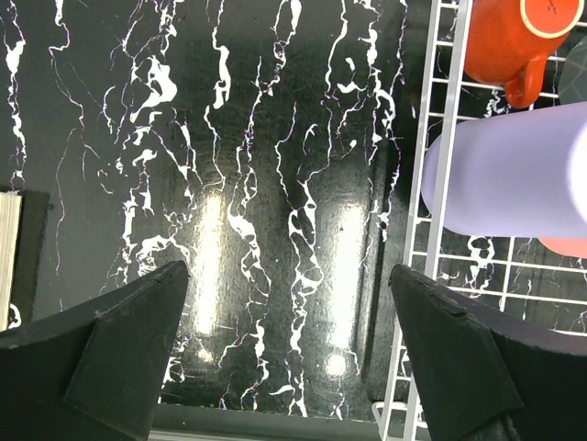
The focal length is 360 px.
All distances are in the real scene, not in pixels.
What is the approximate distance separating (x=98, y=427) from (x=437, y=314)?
0.301ft

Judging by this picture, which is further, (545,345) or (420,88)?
(420,88)

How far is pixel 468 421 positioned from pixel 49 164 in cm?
35.6

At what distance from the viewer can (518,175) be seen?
0.172 metres

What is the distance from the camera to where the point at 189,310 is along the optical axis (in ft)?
1.067

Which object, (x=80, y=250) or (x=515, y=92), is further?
(x=80, y=250)

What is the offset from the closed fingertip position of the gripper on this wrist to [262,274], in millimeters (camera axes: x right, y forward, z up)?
(-27, 174, -26)

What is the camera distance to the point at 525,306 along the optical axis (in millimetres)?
330

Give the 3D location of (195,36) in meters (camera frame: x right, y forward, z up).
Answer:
(-0.085, 0.303, 0.160)

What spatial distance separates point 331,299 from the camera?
1.071ft

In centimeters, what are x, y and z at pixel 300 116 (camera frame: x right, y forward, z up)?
(0.5, 31.1, 9.3)

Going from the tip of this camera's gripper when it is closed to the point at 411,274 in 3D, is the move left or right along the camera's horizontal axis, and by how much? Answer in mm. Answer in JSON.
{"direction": "right", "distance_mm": 44}

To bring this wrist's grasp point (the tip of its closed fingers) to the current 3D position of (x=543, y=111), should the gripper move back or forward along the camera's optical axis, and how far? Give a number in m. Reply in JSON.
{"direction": "forward", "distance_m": 0.026}

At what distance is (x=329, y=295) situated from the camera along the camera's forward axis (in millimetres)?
326

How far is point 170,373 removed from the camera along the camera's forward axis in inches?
13.01

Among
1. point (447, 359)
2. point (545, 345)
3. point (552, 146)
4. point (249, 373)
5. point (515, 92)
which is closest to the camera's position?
point (545, 345)

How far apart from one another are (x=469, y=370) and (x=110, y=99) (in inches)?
13.04

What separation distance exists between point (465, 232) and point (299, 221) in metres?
0.135

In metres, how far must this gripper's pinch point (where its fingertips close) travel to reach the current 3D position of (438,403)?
0.072

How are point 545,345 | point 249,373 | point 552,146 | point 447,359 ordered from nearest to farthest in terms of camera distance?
1. point 545,345
2. point 447,359
3. point 552,146
4. point 249,373

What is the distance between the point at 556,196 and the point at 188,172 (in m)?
0.263

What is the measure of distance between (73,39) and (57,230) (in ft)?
0.542

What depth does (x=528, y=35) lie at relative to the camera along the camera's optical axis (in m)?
0.213

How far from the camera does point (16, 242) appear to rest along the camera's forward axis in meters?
0.316

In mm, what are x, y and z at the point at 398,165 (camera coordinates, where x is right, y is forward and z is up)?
(92, 316, 51)

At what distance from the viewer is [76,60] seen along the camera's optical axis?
0.303 metres

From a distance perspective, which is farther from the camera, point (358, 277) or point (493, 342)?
point (358, 277)
